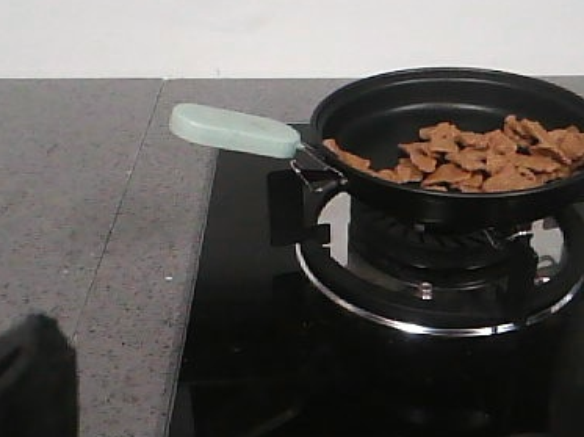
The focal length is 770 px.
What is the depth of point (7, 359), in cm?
8.7
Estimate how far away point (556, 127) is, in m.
0.456
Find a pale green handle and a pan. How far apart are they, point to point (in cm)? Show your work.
Pale green handle: pixel (207, 126), depth ≈ 36.0 cm
Pan: pixel (378, 113), depth ≈ 48.4 cm
Difference across the image ≈ 8.9 cm
Depth difference = 48.4 - 36.0 = 12.4 cm
Straight-line distance = √(difference across the image² + depth difference²) = √(8.9² + 12.4²) = 15.3 cm
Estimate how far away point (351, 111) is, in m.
0.471
